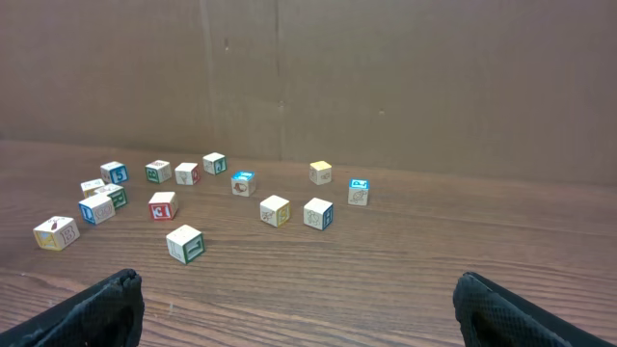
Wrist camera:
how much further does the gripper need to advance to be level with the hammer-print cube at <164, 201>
Something like 0.312 metres.
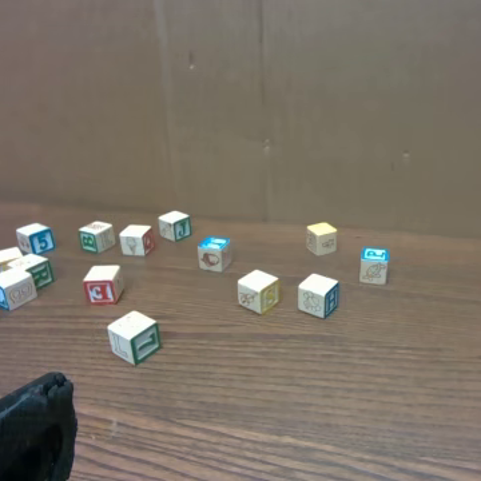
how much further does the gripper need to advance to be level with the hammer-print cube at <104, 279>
Something like 0.312 metres.
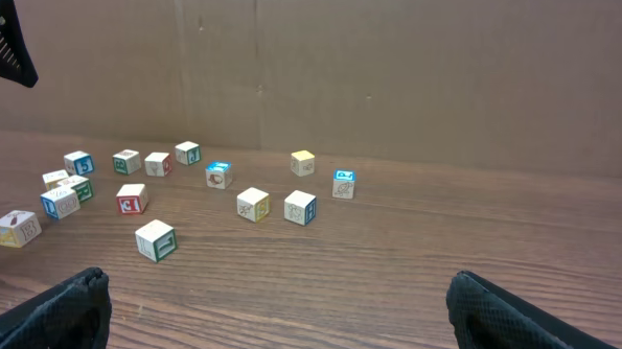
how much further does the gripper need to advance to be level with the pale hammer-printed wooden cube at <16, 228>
Something like 0.242 metres.
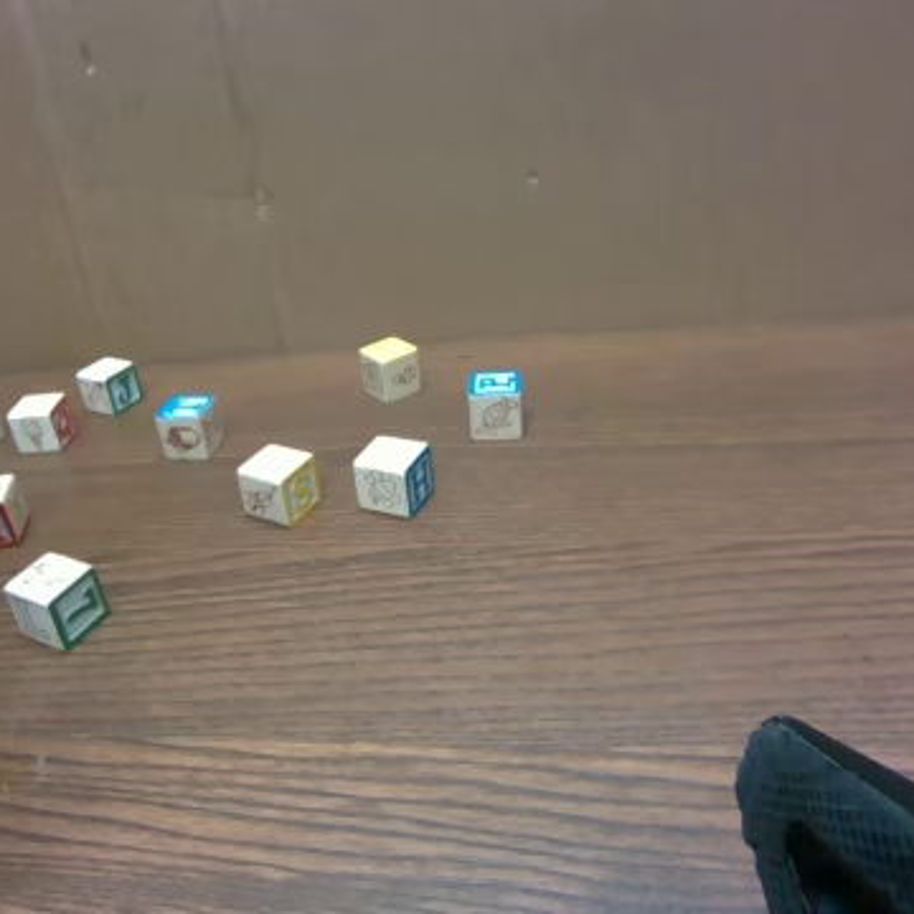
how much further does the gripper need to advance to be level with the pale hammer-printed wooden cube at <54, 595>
Something like 0.233 metres.
